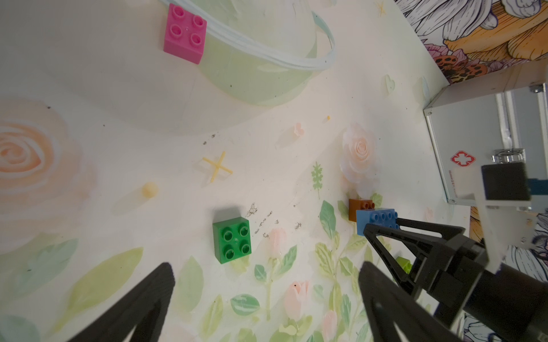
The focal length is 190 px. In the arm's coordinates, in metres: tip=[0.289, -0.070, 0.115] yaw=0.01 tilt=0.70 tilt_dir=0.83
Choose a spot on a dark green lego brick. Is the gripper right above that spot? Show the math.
Dark green lego brick: pixel (231, 230)
Going straight down, the gripper lands at: (215, 224)
Error right in the image ≈ 0.011 m
Error up in the image ≈ -0.004 m
Image right, in the arm's axes = (cos(yaw), sin(yaw)) = (cos(0.01), sin(0.01)) = (1.000, 0.010)
Image up, in the arm's axes = (-sin(yaw), cos(yaw)) = (-0.010, 1.000)
Move = error right * image right + error up * image up = 0.011 * (1.000, 0.010) + (-0.004) * (-0.010, 1.000) = (0.011, -0.004) m
Goal = tip + move = (0.289, -0.070) + (0.011, -0.004) = (0.300, -0.074) m
Distance to move = sqrt(0.011^2 + (-0.004)^2) = 0.012 m
Lined up (within 0.02 m)? 0.012 < 0.02, so yes
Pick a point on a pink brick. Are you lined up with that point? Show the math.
Pink brick: pixel (185, 27)
Going straight down, the gripper lands at: (215, 224)
Error right in the image ≈ -0.027 m
Error up in the image ≈ 0.165 m
Image right, in the arm's axes = (cos(yaw), sin(yaw)) = (cos(0.01), sin(0.01)) = (1.000, 0.010)
Image up, in the arm's axes = (-sin(yaw), cos(yaw)) = (-0.010, 1.000)
Move = error right * image right + error up * image up = -0.027 * (1.000, 0.010) + 0.165 * (-0.010, 1.000) = (-0.029, 0.165) m
Goal = tip + move = (0.289, -0.070) + (-0.029, 0.165) = (0.260, 0.095) m
Distance to move = sqrt((-0.029)^2 + 0.165^2) = 0.168 m
Lined up (within 0.02 m)? 0.168 >= 0.02, so no
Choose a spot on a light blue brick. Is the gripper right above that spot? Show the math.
Light blue brick: pixel (381, 216)
Going straight down, the gripper lands at: (215, 224)
Error right in the image ≈ 0.216 m
Error up in the image ≈ -0.011 m, ignoring height (the point only appears above the landing spot because of the viewpoint)
Image right, in the arm's axes = (cos(yaw), sin(yaw)) = (cos(0.01), sin(0.01)) = (1.000, 0.010)
Image up, in the arm's axes = (-sin(yaw), cos(yaw)) = (-0.010, 1.000)
Move = error right * image right + error up * image up = 0.216 * (1.000, 0.010) + (-0.011) * (-0.010, 1.000) = (0.216, -0.009) m
Goal = tip + move = (0.289, -0.070) + (0.216, -0.009) = (0.505, -0.079) m
Distance to move = sqrt(0.216^2 + (-0.009)^2) = 0.216 m
Lined up (within 0.02 m)? 0.216 >= 0.02, so no
